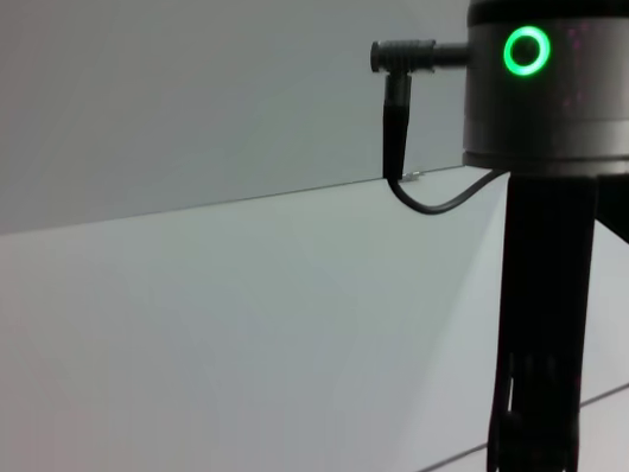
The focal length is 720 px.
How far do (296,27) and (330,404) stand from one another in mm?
337

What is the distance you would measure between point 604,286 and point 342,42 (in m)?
0.387

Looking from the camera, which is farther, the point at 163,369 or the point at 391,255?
the point at 391,255

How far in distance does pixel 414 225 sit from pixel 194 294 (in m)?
0.269

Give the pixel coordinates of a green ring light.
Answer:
[528, 51]

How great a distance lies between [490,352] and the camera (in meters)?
0.668

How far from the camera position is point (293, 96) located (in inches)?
27.71

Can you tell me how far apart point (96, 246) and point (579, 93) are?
51.9 cm

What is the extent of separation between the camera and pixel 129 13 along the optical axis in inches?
22.65

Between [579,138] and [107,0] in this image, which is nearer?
[579,138]

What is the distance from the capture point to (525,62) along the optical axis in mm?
228

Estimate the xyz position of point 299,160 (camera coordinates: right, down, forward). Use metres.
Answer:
(-0.016, -0.080, 0.759)

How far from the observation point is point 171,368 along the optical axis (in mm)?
580

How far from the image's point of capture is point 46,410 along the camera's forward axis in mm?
528

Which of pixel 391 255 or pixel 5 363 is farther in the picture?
pixel 391 255

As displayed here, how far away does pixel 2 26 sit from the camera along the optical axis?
0.533 m

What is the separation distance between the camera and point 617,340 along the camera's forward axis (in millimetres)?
721

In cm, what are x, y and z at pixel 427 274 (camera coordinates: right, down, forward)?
(11.6, 3.9, 73.2)
